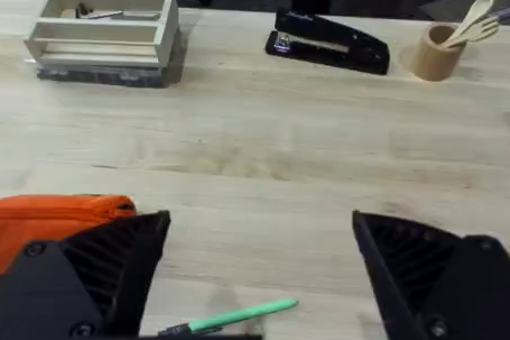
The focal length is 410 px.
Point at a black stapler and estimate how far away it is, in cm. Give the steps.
Location: (311, 38)
Edge pixels: (273, 31), (388, 52)
Apparent span = √((388 - 273)² + (52 - 31)²) = 117 px
Real span ≈ 17.7 cm
Distance = focal length · real span / apparent span = 410 · 17.7 / 117 = 62.0 cm
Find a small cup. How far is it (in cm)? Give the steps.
Location: (435, 63)
Edge pixels: (419, 43), (457, 61)
Apparent span = √((457 - 419)² + (61 - 43)²) = 42 px
Real span ≈ 5.8 cm
Distance = focal length · real span / apparent span = 410 · 5.8 / 42 = 56.6 cm
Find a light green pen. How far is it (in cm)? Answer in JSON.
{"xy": [205, 324], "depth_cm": 42.5}
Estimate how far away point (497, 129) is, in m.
0.552
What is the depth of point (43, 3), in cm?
57.4
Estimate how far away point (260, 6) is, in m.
1.772
